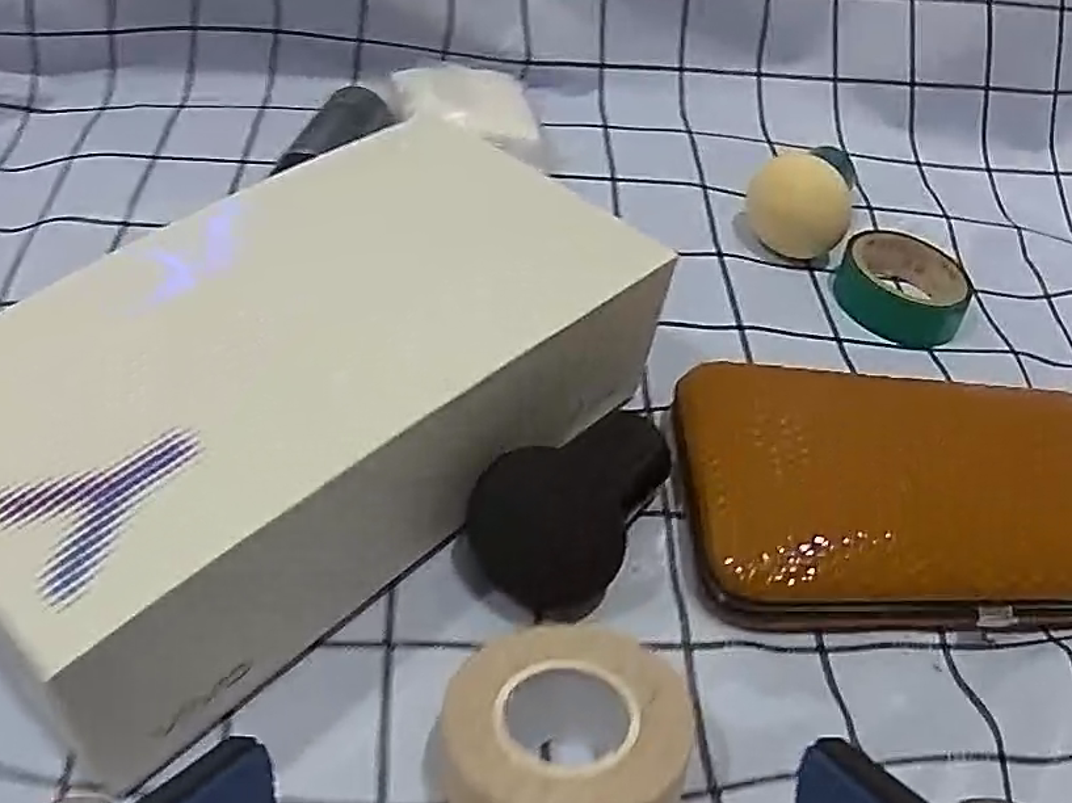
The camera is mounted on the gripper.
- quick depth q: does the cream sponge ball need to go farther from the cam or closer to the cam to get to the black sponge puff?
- Closer
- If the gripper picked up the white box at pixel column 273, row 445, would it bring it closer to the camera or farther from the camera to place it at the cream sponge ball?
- Farther
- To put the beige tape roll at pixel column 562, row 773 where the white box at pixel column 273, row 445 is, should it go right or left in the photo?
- Left
